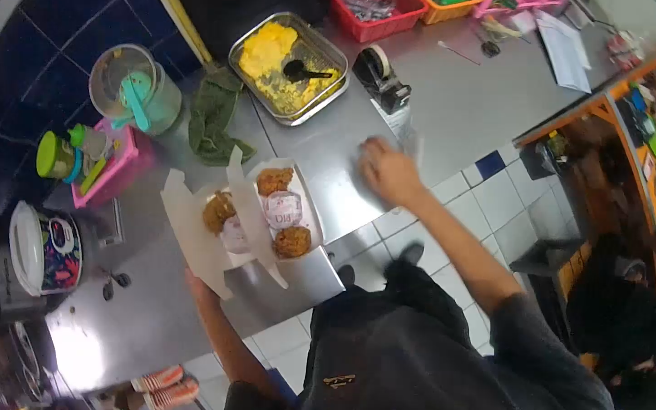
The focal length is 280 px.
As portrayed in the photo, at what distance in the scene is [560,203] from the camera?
1.358 meters

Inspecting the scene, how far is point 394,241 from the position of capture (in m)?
1.389

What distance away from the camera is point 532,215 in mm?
1340

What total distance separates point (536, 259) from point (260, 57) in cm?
175.6

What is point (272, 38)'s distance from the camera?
62.2 cm

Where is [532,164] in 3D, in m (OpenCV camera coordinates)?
(1.213, -0.236, 1.333)

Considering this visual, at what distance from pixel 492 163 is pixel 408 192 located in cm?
130.1

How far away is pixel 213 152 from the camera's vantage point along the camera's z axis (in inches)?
23.45

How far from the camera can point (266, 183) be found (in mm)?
570

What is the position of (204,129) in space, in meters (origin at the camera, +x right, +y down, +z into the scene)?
(-0.295, -0.170, 0.599)

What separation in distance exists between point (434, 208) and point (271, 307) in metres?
0.432

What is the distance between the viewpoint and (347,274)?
1387 mm

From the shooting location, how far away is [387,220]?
57.59 inches

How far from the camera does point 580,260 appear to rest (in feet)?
3.031

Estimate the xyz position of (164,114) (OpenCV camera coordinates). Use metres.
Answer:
(-0.446, -0.229, 0.629)
